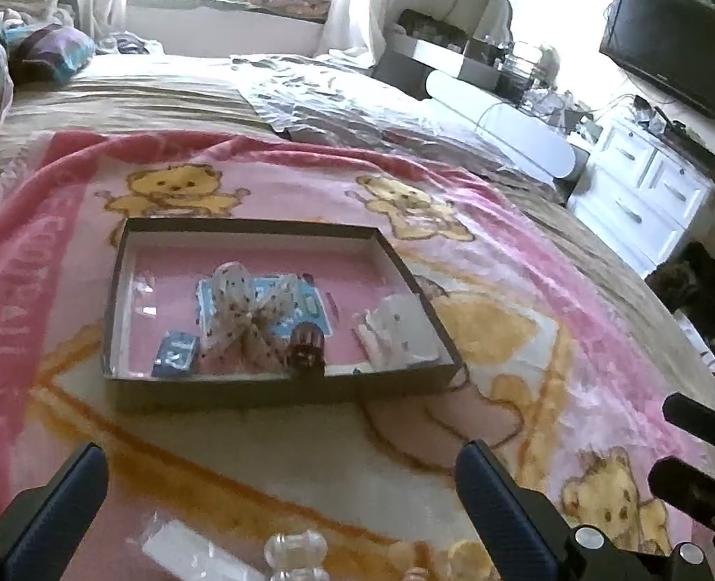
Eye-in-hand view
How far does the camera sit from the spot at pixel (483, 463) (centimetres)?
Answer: 10.0 cm.
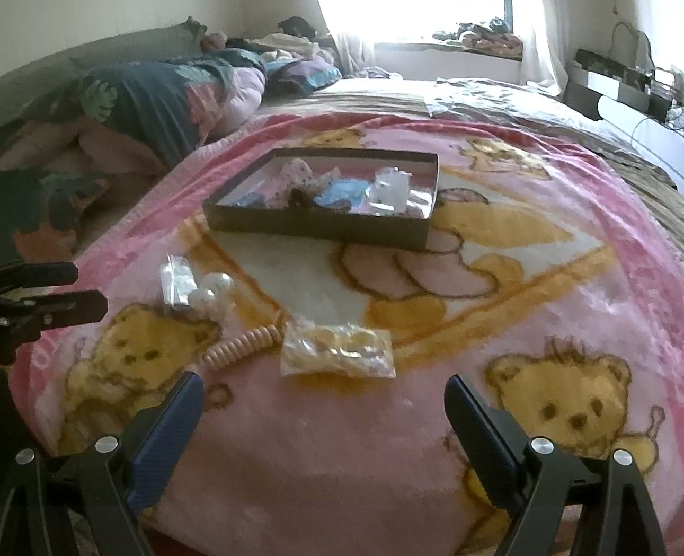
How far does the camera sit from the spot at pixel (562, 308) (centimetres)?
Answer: 26.8 cm.
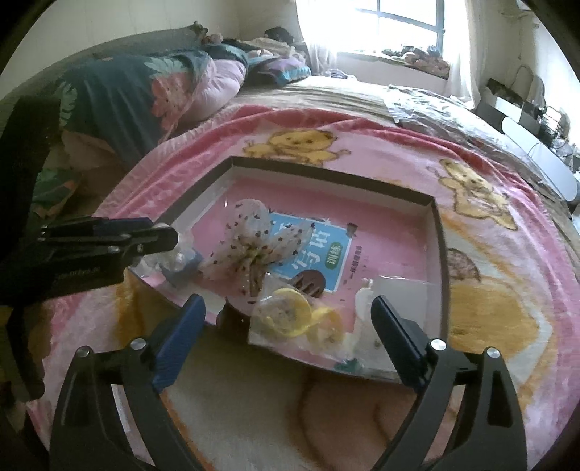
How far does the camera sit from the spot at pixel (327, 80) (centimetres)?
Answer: 109.1 cm.
